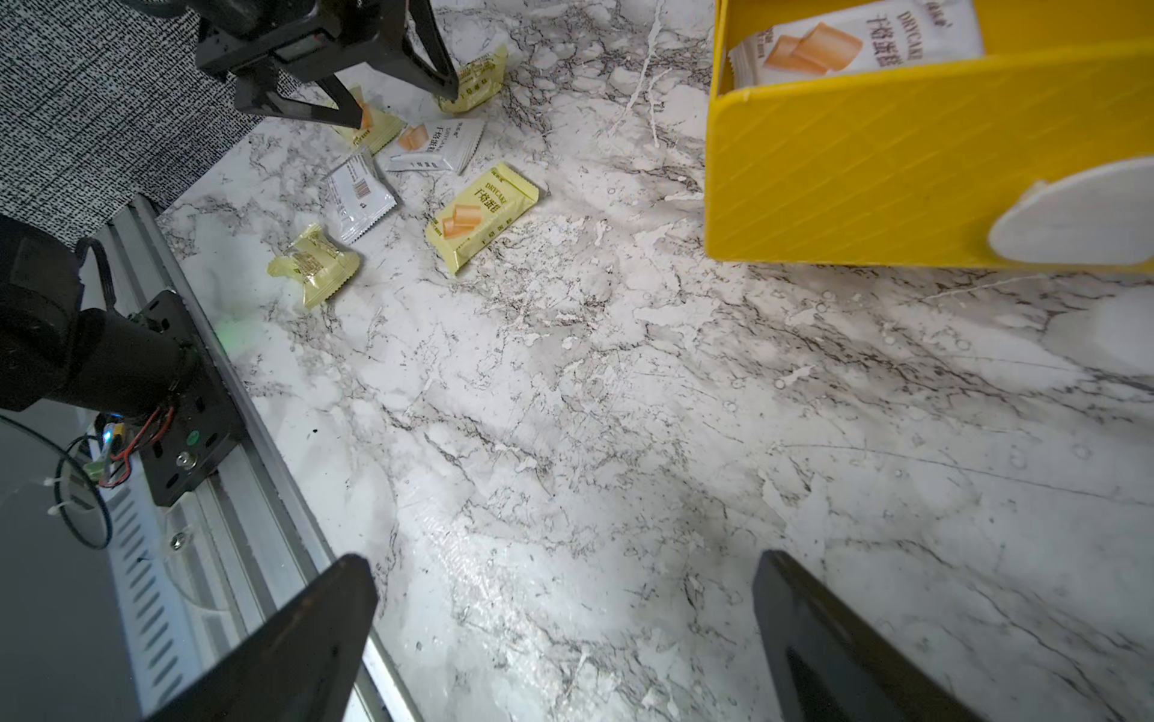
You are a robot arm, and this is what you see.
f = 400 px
Along its longest axis, the pale yellow packet seen at (x=490, y=204) measures 82 mm.
Measured in 3D, the distance from the white packet seen at (x=439, y=146) to the pale yellow packet seen at (x=490, y=204) is 120 mm.
The camera sees the white packet seen at (x=439, y=146) at a depth of 377 mm.
